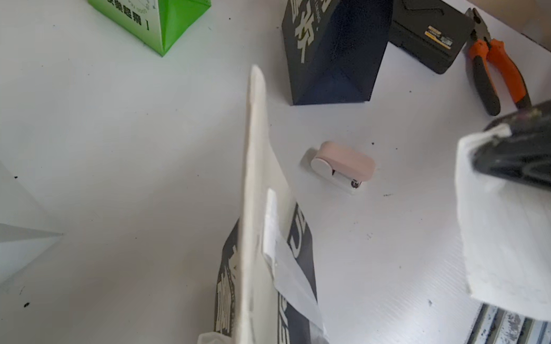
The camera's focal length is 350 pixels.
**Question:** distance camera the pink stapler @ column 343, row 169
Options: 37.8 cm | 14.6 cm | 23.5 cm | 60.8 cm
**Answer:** 37.8 cm

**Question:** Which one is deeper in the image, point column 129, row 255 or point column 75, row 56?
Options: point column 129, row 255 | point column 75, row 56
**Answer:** point column 75, row 56

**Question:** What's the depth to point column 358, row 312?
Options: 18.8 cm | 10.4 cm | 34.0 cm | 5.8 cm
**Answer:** 34.0 cm

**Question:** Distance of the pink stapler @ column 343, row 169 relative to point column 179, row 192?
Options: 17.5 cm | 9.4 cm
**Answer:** 17.5 cm

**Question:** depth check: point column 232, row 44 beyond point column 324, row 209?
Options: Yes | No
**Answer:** Yes

